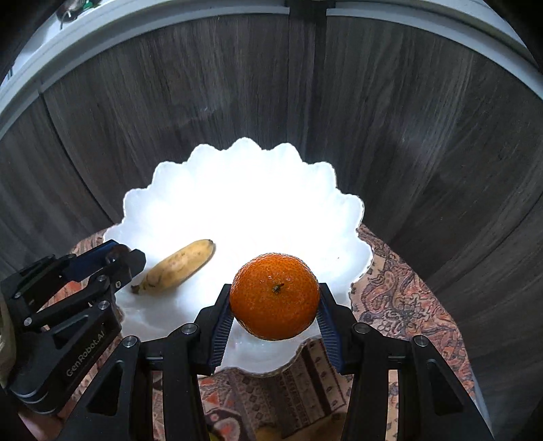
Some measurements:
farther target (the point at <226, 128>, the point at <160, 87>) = The point at <226, 128>
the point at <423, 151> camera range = 18.4 centimetres
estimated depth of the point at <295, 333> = 9.6 centimetres
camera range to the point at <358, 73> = 20.7 centimetres
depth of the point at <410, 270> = 22.6 centimetres
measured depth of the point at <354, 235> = 19.7 centimetres
